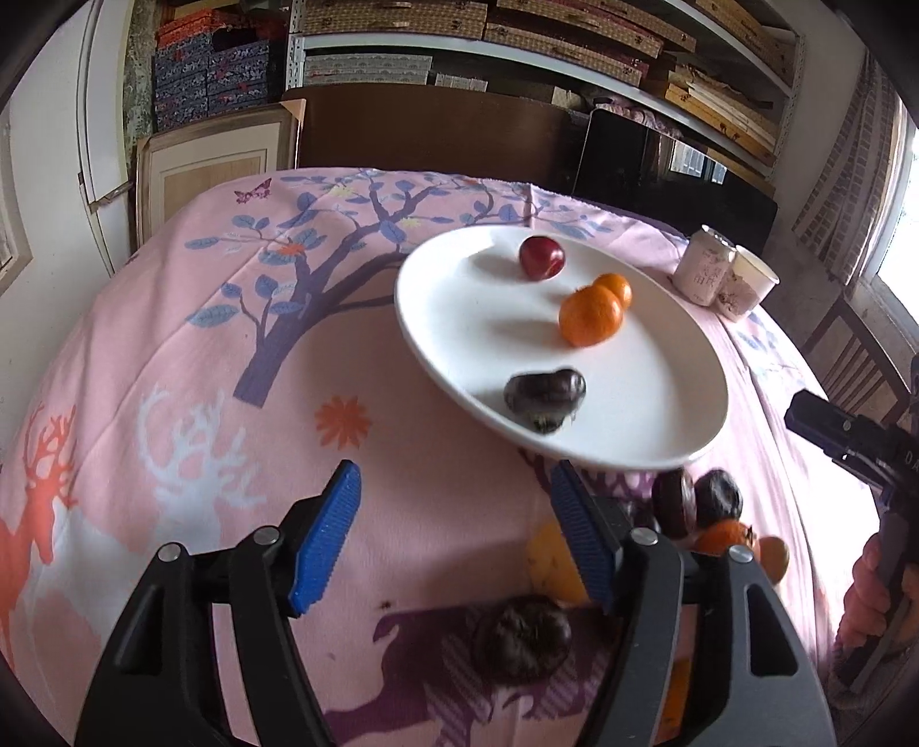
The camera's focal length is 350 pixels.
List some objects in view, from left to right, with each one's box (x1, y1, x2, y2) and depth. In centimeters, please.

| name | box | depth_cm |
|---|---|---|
| white plate | [395, 226, 728, 470] | 22.7 |
| dark brown fruit | [472, 595, 572, 686] | 10.5 |
| dark brown fruit | [504, 368, 586, 434] | 16.8 |
| yellow fruit | [527, 520, 589, 604] | 11.9 |
| orange tangerine | [558, 285, 623, 347] | 22.6 |
| orange tangerine | [593, 273, 632, 311] | 26.3 |
| dark brown fruit | [652, 469, 697, 540] | 14.5 |
| white can | [673, 225, 736, 306] | 33.0 |
| dark brown fruit | [695, 469, 743, 529] | 15.8 |
| white paper cup | [713, 246, 779, 322] | 30.1 |

